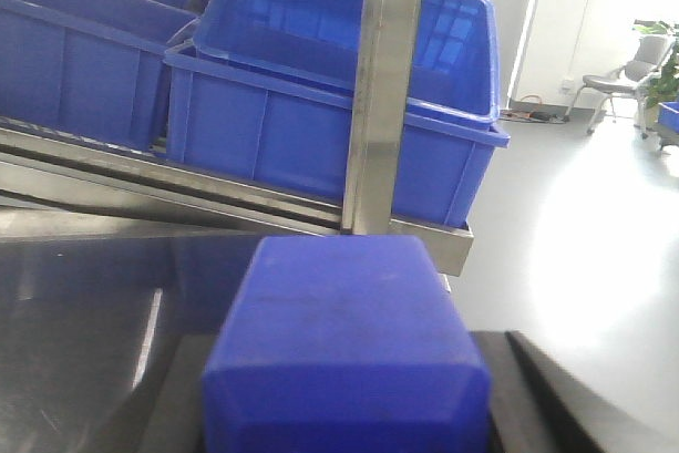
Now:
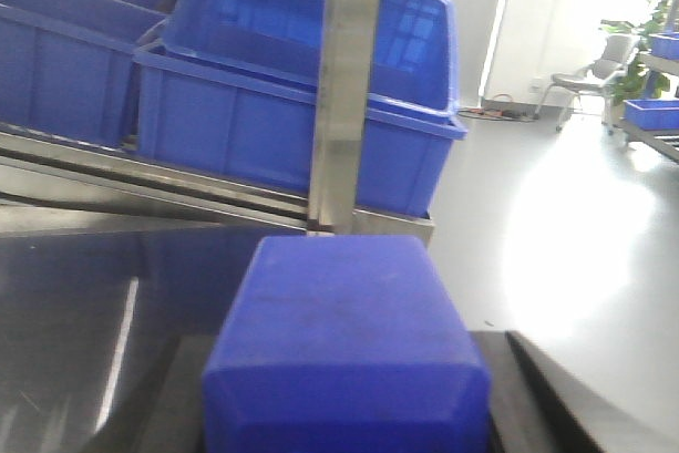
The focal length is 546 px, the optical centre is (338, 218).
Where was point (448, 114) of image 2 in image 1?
[490, 120]
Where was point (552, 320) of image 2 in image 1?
[584, 331]
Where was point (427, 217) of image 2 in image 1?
[465, 228]
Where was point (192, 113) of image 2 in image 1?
[223, 116]
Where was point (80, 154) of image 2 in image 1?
[108, 157]
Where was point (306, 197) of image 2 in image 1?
[340, 206]
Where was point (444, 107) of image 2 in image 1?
[486, 113]
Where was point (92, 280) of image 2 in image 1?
[119, 291]
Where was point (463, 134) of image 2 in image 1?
[507, 141]
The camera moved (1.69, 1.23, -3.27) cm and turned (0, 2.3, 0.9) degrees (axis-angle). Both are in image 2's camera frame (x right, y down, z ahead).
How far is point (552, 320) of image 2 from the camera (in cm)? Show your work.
Match in image 1: (584, 331)
Lens distortion: small
Without the rotation = (584, 331) rotated by (0, -2.3, -0.9) degrees = (560, 325)
Parallax in x = 560 - 552 = 8 px, too small to triangulate
Depth ≈ 193.4 cm
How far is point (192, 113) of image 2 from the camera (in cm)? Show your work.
Match in image 1: (223, 116)
Lens distortion: small
Without the rotation = (223, 116) rotated by (0, -2.3, -0.9) degrees = (198, 117)
Parallax in x = 198 - 192 = 6 px, too small to triangulate
Depth ≈ 77.0 cm
